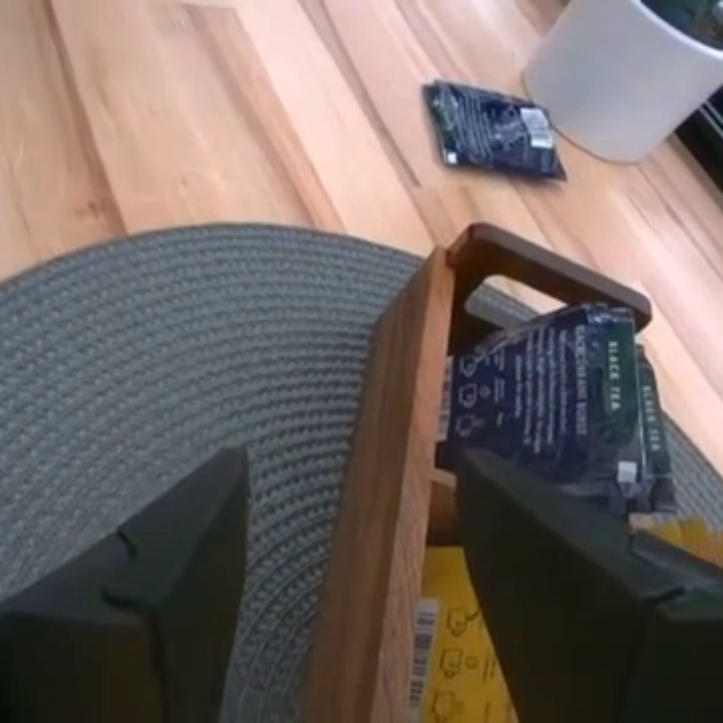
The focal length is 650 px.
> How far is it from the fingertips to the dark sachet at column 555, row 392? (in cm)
9.6
